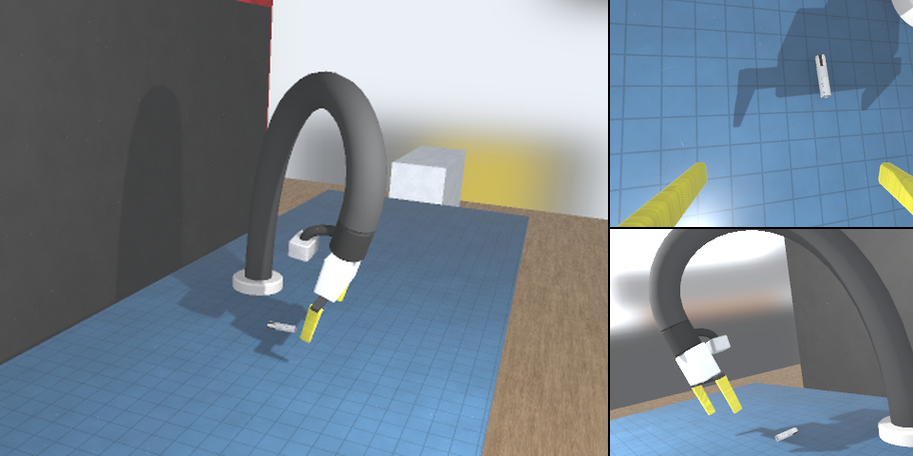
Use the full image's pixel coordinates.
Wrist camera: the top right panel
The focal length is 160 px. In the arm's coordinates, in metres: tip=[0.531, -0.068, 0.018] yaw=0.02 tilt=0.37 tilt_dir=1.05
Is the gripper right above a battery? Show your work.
Battery: at (822, 76)
Spot straight below the gripper: (776, 159)
Gap right in the picture ≈ 0.047 m
Gap up in the picture ≈ 0.083 m
Picture right, in the arm's axes = (cos(yaw), sin(yaw)) = (cos(0.02), sin(0.02)) = (1.000, 0.020)
Picture up, in the arm's axes = (-sin(yaw), cos(yaw)) = (-0.020, 1.000)
Move = gap right × picture right + gap up × picture up = 0.047 × (1.000, 0.020) + 0.083 × (-0.020, 1.000) = (0.045, 0.084) m
Target = tip + move = (0.531, -0.068) + (0.045, 0.084) = (0.576, 0.016) m
Length of the move = √(0.045² + 0.084²) = 0.095 m
Lined up (within 0.02 m)? 0.095 ≥ 0.02, so no
